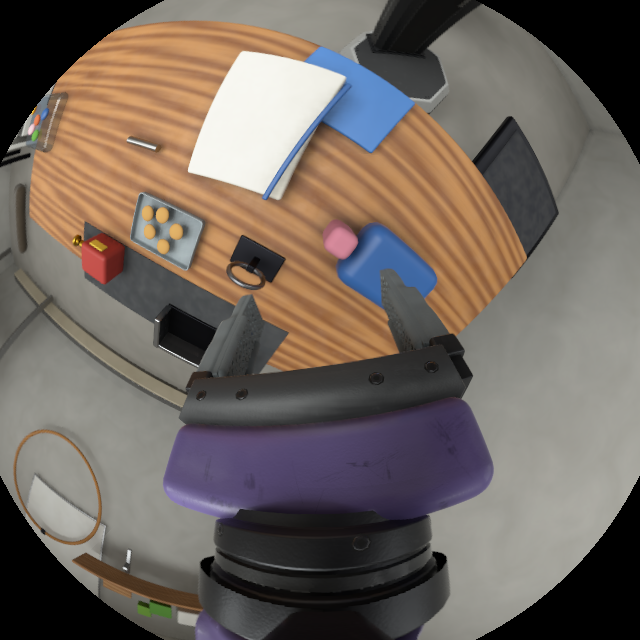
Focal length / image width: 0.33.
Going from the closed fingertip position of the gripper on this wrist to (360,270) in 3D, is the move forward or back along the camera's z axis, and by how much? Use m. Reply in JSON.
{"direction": "forward", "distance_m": 0.222}

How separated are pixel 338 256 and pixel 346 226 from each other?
66 mm

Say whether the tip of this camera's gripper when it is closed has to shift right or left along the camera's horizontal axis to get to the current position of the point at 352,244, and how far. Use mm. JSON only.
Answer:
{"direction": "right", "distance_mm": 54}

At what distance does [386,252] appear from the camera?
35.4 cm

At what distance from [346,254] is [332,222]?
79 mm

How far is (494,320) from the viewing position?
1.18 metres

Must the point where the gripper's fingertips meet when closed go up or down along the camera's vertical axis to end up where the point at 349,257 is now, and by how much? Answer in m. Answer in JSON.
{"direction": "up", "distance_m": 0.098}

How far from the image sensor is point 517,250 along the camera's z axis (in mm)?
403

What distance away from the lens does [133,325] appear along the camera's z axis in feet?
4.81

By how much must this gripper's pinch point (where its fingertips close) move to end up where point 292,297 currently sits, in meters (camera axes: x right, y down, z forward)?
(-0.063, -0.037, 0.346)

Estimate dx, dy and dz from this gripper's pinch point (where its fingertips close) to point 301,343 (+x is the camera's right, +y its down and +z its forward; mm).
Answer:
(-49, 80, 433)

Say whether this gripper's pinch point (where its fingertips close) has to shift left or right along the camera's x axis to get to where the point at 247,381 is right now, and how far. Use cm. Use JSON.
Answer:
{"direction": "left", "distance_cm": 2.4}

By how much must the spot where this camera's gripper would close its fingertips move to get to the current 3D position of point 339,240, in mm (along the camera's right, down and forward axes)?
(32, -110, 170)

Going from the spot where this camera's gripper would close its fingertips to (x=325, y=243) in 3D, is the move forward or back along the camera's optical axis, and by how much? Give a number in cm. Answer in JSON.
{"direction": "forward", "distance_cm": 18.0}

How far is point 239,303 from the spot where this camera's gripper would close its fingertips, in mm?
55

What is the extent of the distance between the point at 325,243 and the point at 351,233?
1.80 inches

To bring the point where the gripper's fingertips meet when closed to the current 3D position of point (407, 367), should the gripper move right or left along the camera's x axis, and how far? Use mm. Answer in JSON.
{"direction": "right", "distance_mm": 28}

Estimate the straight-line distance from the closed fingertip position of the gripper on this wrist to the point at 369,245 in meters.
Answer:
0.24

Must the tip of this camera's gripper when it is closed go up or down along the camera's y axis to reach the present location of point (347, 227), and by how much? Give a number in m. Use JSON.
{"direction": "up", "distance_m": 0.148}

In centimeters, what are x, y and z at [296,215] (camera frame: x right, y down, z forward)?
(-4.6, -20.6, 38.6)
